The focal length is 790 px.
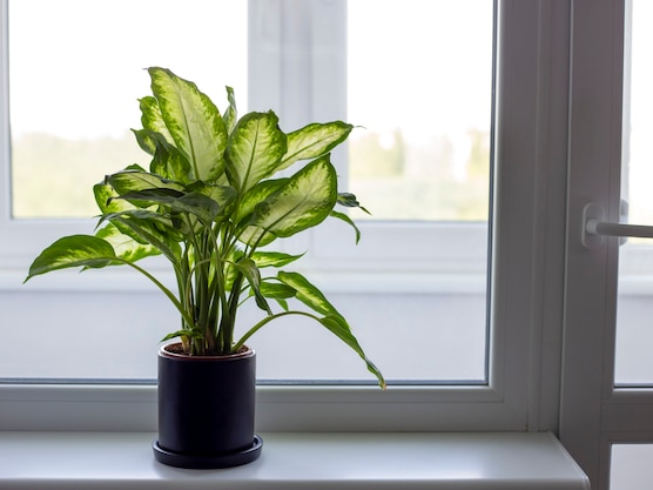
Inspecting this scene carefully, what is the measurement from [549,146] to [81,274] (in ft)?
2.66

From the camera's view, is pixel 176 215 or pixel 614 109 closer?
pixel 176 215

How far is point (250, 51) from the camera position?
1.31m

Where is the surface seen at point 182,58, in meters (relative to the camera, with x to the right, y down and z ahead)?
(-0.24, -0.31, 1.31)

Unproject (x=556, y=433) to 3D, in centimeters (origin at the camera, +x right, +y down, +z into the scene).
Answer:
(39, 32, 134)

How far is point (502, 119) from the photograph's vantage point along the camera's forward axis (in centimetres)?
131

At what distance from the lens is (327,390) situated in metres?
1.31

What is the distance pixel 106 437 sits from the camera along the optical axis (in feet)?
4.18

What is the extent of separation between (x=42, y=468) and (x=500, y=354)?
74 centimetres

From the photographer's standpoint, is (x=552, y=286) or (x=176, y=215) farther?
(x=552, y=286)

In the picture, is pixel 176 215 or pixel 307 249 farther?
pixel 307 249

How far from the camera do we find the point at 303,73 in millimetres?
1306

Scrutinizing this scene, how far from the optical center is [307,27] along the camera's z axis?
4.28 feet

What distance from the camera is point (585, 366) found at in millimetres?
1314

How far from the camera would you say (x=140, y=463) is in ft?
3.77

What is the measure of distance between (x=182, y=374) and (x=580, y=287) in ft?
2.19

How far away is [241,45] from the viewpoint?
1.31 metres

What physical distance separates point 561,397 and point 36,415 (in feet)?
2.88

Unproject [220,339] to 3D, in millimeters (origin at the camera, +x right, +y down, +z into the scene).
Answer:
(-154, 136, 1134)

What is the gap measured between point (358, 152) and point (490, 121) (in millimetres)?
229

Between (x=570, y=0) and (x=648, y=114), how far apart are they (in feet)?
0.76
